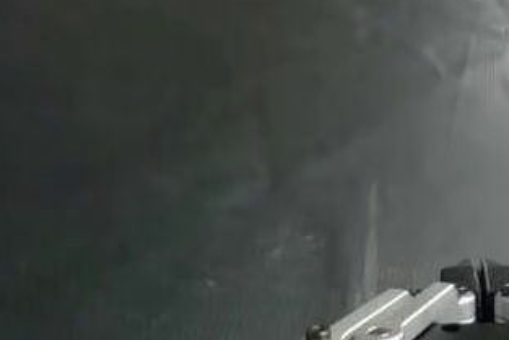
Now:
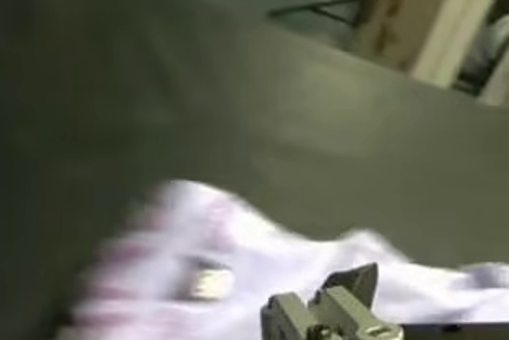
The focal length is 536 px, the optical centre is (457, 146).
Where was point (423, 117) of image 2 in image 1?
out of view
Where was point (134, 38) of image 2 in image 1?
out of view
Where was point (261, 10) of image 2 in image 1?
out of view
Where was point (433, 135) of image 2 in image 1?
out of view
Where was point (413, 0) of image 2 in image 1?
out of view
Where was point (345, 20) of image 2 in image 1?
out of view
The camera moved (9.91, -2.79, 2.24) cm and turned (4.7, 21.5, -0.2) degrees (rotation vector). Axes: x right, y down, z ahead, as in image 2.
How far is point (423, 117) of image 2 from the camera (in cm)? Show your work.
Match in image 1: out of view, so can't triangulate
Estimated depth: about 54.5 cm
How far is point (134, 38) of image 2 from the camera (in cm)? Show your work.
Match in image 1: out of view, so can't triangulate
Estimated depth: about 41.8 cm
